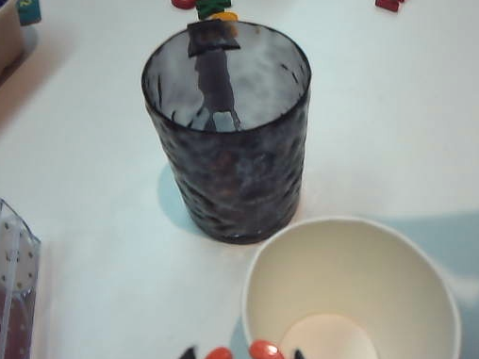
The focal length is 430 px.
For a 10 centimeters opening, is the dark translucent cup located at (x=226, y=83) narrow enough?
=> yes
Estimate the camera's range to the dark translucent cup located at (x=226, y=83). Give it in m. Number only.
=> 0.247
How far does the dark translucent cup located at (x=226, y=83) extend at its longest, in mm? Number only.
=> 118
